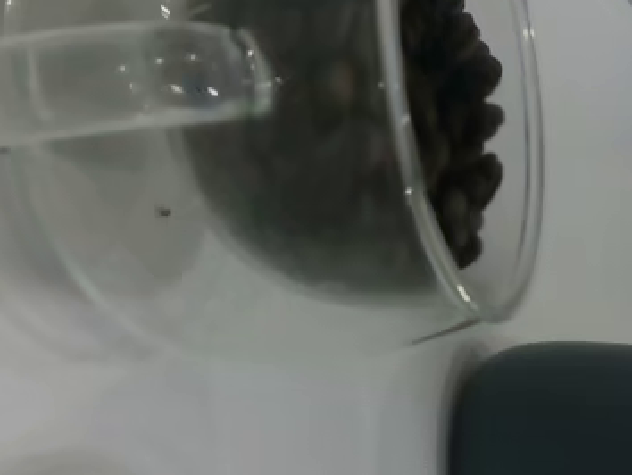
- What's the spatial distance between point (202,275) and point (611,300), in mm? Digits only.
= 464
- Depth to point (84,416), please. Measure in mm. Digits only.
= 214
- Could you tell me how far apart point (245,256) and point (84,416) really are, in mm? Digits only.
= 47
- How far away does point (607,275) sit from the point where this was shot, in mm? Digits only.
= 662
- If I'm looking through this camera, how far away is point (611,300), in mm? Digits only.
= 667
